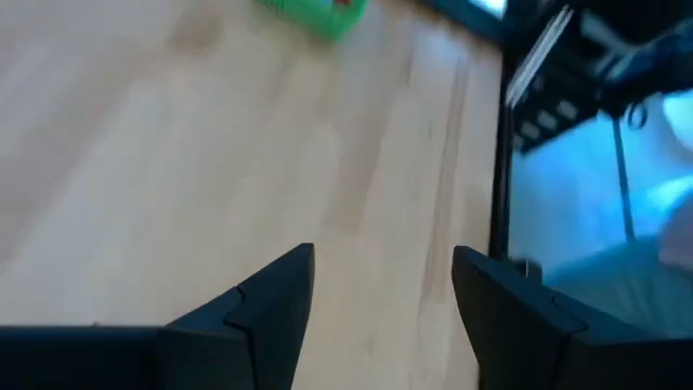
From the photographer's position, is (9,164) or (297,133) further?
(297,133)

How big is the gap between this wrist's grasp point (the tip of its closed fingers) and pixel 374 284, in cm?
29.3

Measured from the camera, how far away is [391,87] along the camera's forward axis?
1.620ft

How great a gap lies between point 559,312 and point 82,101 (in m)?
0.412

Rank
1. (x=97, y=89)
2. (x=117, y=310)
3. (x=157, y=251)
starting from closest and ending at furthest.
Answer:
(x=117, y=310), (x=157, y=251), (x=97, y=89)

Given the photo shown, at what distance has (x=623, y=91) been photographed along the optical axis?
0.648 meters

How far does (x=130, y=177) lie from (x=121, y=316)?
0.412ft

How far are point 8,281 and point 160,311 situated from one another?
112mm

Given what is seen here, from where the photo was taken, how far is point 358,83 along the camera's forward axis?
1.549 feet

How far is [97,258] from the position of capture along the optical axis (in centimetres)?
29.7

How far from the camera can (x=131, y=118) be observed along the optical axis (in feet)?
1.127

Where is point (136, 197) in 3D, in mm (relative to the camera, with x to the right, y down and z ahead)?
(-198, -1, 324)

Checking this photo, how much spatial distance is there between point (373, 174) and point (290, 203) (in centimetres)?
11.3

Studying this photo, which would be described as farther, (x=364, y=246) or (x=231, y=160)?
(x=364, y=246)

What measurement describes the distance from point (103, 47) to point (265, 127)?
178mm

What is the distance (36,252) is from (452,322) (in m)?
0.414

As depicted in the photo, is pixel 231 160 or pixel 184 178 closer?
pixel 184 178

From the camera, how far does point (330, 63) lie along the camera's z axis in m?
0.463

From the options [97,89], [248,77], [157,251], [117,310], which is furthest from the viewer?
[248,77]

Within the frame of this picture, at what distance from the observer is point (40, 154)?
304 mm

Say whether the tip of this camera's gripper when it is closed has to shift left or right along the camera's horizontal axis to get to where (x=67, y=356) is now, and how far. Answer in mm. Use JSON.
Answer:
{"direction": "left", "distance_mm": 39}

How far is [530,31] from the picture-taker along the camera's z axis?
58.5 centimetres

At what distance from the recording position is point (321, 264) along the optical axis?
0.374m

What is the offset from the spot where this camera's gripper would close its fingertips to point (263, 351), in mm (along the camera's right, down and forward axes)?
(-26, 9, -45)

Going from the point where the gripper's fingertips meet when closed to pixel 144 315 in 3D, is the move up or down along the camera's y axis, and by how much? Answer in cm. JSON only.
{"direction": "down", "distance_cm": 8.2}

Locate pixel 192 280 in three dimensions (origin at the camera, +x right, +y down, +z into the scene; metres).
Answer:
(-0.145, 0.075, 0.321)

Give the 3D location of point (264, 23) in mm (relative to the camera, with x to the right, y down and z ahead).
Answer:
(-108, -222, 442)
